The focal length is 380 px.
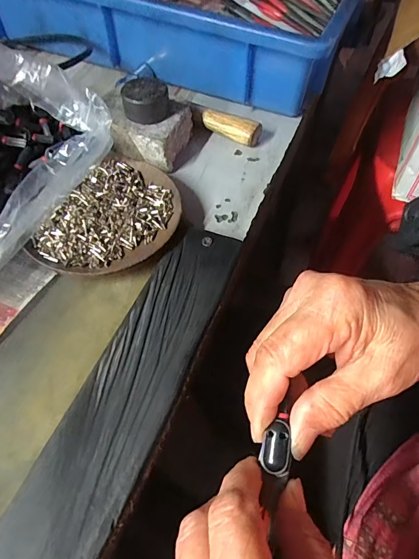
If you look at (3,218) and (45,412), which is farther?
(3,218)

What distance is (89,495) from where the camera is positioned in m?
0.183

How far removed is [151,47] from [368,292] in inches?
13.45

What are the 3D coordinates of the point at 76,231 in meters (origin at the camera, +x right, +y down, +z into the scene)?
(-0.092, -0.033, 0.268)

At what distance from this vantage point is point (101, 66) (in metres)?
0.428

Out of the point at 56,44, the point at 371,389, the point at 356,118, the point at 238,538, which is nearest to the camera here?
the point at 238,538

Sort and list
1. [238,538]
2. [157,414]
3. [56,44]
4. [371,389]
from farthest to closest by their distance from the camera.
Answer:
[56,44], [157,414], [371,389], [238,538]

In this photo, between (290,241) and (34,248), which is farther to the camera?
(290,241)

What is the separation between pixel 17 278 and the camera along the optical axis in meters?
0.261

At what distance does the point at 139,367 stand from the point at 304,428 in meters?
0.100

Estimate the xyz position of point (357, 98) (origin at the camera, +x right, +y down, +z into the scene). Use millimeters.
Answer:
(420, -510, 1077)

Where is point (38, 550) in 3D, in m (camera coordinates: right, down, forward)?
(-0.077, 0.122, 0.170)

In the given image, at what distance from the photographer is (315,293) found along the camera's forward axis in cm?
17.3

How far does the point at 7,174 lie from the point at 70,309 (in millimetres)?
123

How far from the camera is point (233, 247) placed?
0.273 meters

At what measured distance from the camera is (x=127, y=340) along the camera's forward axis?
22.9 cm

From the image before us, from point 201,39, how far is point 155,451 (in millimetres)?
343

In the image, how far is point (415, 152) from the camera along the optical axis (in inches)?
18.00

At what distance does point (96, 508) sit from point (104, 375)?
0.216ft

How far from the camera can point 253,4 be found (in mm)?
391

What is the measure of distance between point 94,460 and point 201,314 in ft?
0.331

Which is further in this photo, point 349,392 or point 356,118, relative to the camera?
point 356,118

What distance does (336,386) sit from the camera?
172mm
